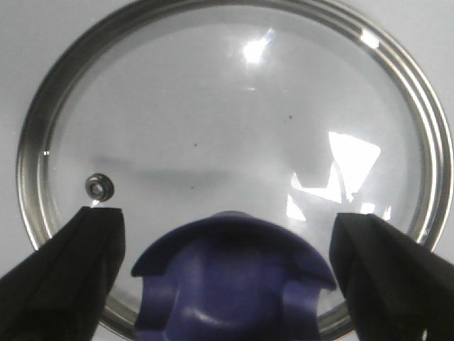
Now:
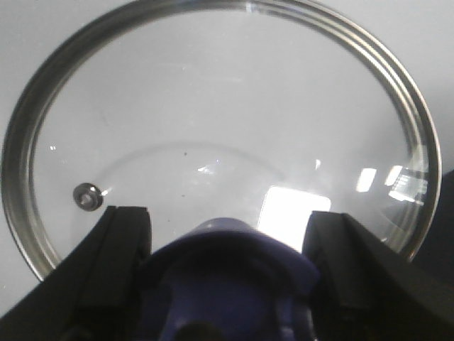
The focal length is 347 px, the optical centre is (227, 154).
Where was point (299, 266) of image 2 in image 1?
on the gripper
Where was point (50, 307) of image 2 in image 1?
on the gripper
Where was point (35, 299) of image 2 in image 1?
on the gripper
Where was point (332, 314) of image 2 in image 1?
on the gripper
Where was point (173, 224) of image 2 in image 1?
[309, 117]
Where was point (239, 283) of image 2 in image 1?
moved
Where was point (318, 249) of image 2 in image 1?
on the gripper
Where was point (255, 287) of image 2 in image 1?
moved
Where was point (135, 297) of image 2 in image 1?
on the gripper
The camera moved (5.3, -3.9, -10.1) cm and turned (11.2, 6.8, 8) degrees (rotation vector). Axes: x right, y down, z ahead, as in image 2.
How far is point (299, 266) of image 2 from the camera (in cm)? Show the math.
Match in image 1: it moves with the camera, so can't triangulate
Estimated depth ≈ 9.7 cm
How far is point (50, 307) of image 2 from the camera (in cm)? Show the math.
Match in image 1: it moves with the camera, so can't triangulate
Estimated depth ≈ 7.1 cm
